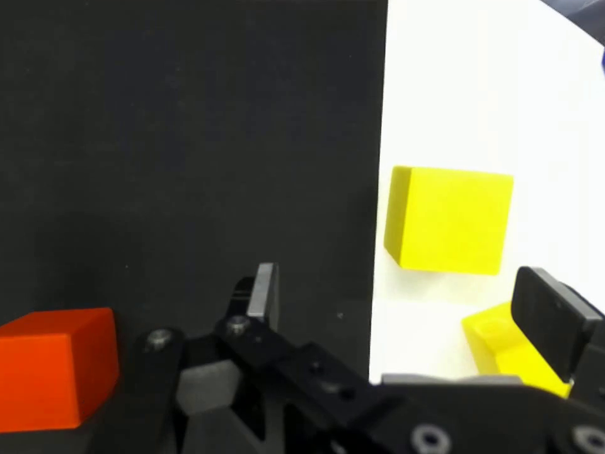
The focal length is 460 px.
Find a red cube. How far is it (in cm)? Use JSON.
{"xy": [26, 378], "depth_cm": 22.9}
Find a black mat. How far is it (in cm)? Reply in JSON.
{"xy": [183, 144], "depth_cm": 26.7}
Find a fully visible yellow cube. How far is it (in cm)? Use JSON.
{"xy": [455, 221], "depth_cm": 22.1}
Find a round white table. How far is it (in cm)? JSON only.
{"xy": [479, 82], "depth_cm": 26.5}
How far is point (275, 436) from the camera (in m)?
0.100
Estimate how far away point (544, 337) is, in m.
0.143
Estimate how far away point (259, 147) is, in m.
0.268
